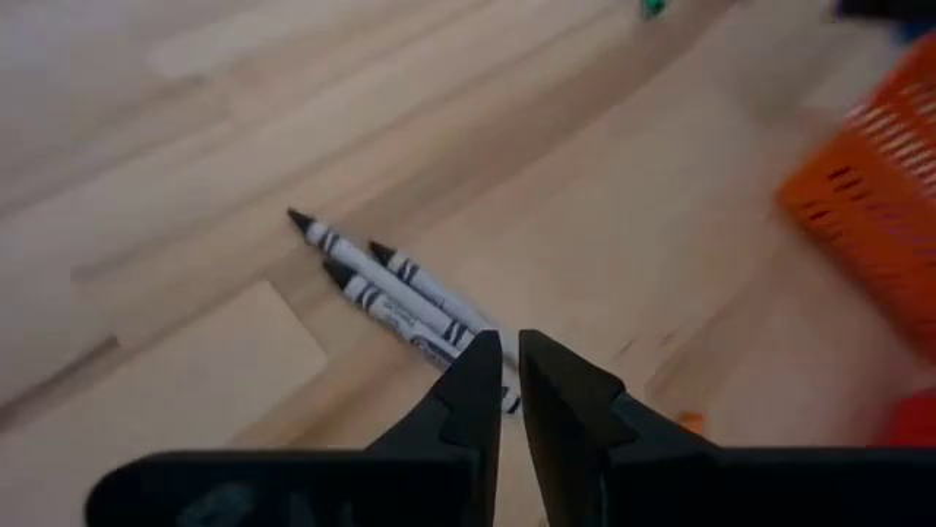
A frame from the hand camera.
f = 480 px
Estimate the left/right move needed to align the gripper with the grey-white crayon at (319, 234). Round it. About 0.07 metres to the left, I think.
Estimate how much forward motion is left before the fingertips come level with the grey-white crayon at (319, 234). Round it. Around 0.09 metres forward.
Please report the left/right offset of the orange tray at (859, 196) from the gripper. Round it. Close to 0.17 metres to the right.
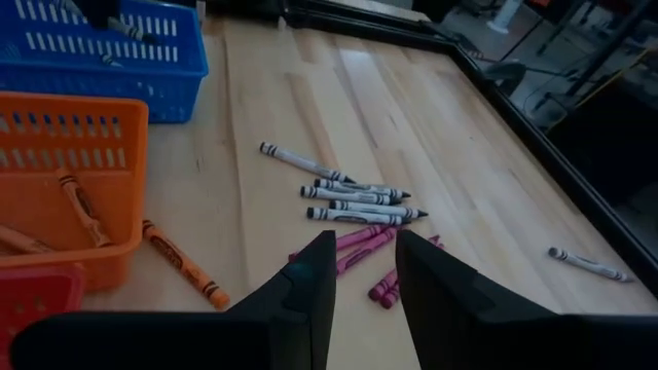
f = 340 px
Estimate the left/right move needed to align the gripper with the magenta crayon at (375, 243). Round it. About 0.02 metres to the right, I think.
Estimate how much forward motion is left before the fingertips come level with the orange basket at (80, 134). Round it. Around 0.12 metres forward.
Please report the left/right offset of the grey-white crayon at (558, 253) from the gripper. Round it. Close to 0.21 metres to the right.
